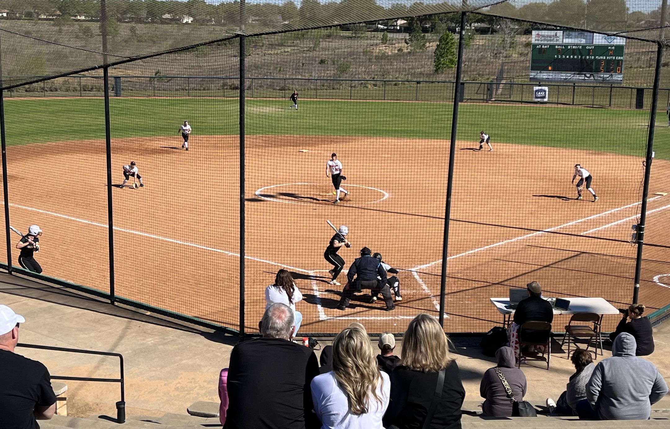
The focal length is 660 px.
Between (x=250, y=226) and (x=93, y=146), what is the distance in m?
17.1

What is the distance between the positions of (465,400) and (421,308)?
3951 mm

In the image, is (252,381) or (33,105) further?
(33,105)

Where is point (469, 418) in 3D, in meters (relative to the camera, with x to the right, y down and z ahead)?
(1.26, 1.91, 6.21)

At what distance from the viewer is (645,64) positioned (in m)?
62.0

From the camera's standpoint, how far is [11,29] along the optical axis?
12133mm

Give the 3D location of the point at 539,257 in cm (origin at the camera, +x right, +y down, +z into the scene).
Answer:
(489, 104, 1584)

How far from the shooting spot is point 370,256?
1246 cm

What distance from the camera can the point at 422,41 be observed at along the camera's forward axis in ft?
189

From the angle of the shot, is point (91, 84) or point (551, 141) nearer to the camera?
point (551, 141)

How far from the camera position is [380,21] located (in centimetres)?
939

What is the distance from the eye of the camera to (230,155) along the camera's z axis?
101 feet

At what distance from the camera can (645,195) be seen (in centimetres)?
1089

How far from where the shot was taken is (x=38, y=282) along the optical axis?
43.0 ft

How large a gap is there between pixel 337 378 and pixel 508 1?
722 cm

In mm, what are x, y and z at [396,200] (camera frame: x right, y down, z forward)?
(2052, -457, 22156)

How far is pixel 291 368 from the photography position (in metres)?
4.34

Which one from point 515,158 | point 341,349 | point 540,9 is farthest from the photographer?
point 515,158

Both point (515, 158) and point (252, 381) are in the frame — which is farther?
point (515, 158)

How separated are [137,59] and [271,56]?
39.2m

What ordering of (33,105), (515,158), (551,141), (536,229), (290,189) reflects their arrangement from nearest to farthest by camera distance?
1. (536,229)
2. (290,189)
3. (515,158)
4. (551,141)
5. (33,105)

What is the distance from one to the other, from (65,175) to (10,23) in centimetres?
1360

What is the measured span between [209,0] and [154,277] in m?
6.50
